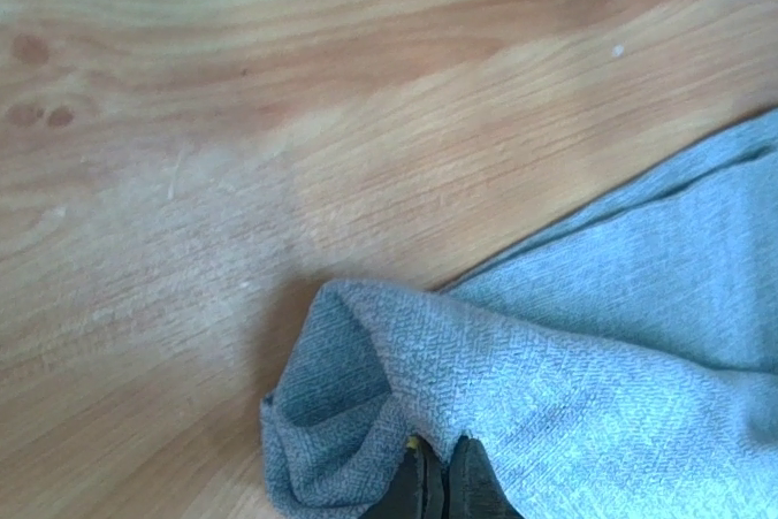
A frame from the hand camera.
The distance from the camera to the cloth at pixel (620, 353) is 0.193 m.
Taken left-right from the claw, the cloth at pixel (620, 353) is located 0.044 m to the right.
